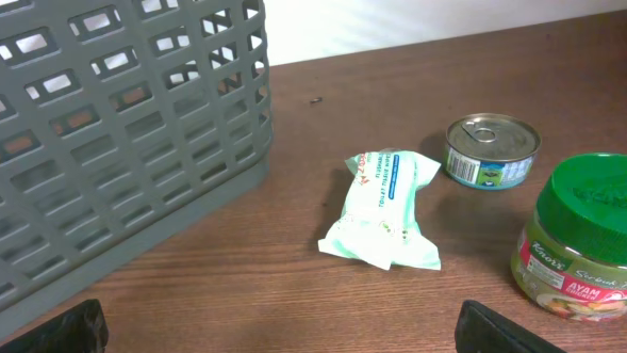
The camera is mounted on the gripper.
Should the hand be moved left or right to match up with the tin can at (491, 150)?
right
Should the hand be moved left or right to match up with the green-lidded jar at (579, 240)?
right
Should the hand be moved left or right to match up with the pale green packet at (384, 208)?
right
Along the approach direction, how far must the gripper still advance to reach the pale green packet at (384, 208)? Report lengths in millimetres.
156
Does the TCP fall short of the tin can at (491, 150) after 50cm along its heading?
No.
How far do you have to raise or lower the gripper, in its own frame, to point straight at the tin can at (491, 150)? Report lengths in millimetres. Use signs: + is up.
-21
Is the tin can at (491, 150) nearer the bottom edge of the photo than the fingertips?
No.
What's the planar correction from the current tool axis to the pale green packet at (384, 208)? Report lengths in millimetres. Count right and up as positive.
(74, -47)
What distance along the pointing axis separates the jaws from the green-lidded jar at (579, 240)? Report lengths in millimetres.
81
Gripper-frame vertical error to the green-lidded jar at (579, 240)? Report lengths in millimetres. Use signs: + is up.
-26
